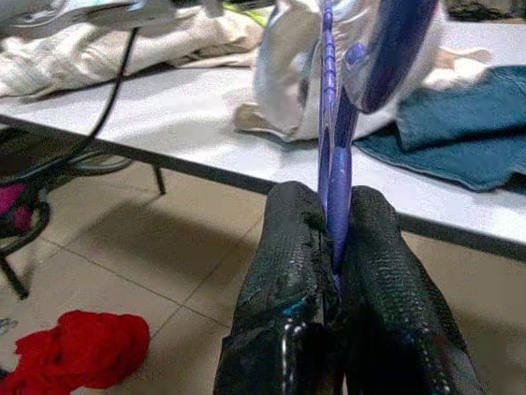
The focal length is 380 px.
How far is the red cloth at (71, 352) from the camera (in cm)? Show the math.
True span ≈ 33.4 cm
Opposite edges: (16, 352), (146, 352)
Apparent span = 146 - 16 = 130 px
Distance from the camera = focal length · true span / apparent span = 380 · 33.4 / 130 = 97.6 cm
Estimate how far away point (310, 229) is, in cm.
7.1
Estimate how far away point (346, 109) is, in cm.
7.8
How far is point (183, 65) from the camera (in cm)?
59.6
